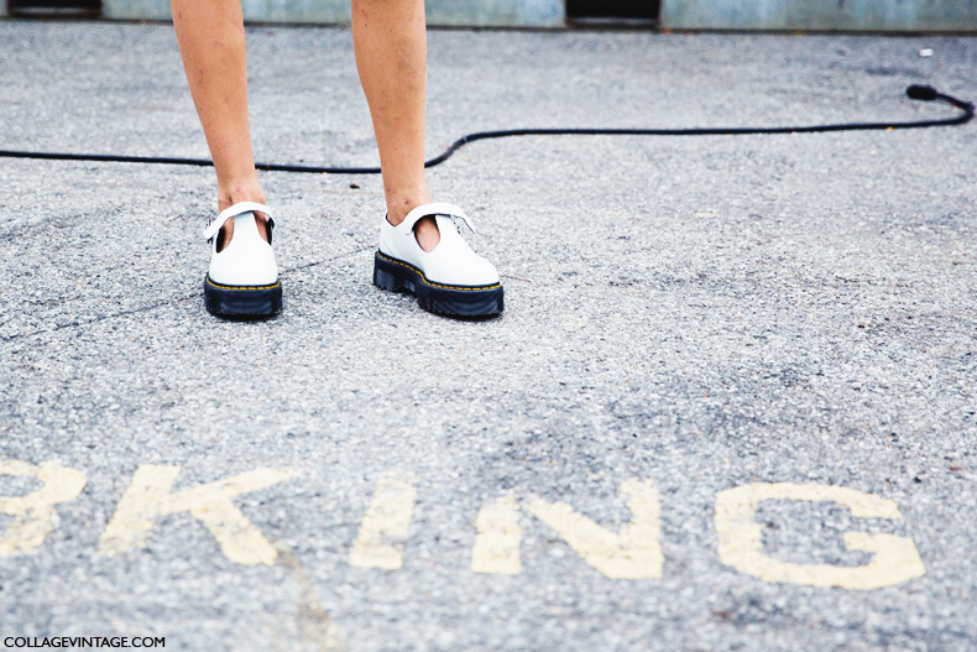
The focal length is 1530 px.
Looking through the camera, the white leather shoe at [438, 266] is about 210 cm away.
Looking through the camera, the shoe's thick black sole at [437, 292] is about 210 cm away.
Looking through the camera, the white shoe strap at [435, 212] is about 213 cm away.
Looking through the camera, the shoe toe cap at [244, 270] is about 205 cm away.
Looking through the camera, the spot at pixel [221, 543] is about 159 cm away.
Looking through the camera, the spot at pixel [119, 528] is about 161 cm away.
